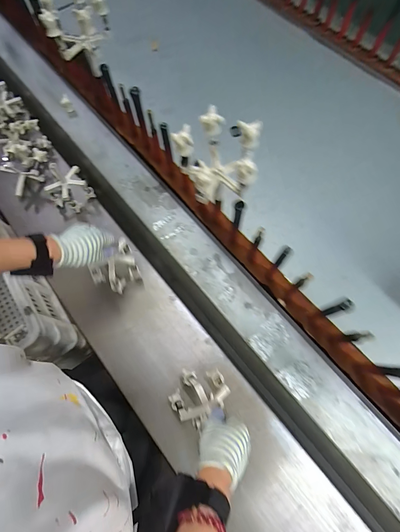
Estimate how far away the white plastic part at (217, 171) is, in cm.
39.4
